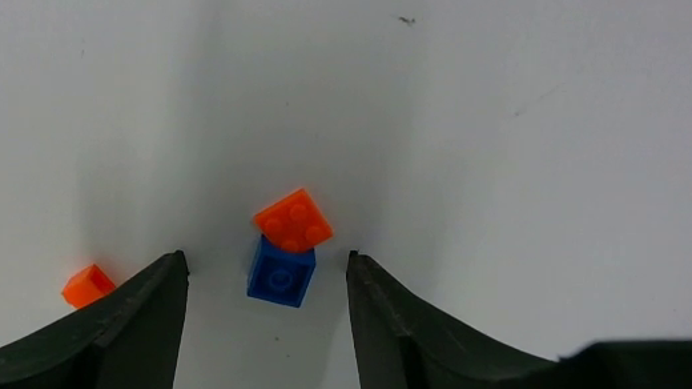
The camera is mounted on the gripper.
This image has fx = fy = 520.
1. Where should a text box go to avoid covering the orange brick seen at (88, 285), right or left?
right
2. Coming at the small blue brick seen at (280, 276) from the side opposite the orange brick seen at (88, 285): is that the right or left in the camera image?
right
